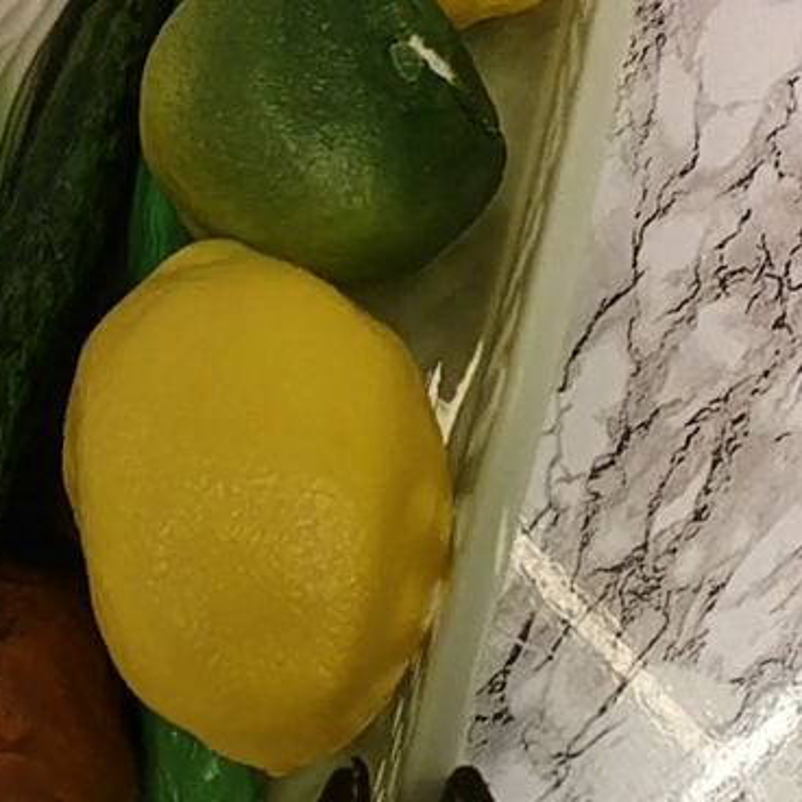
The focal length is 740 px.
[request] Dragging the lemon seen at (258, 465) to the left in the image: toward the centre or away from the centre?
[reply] away from the centre
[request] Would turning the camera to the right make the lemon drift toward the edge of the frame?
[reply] yes
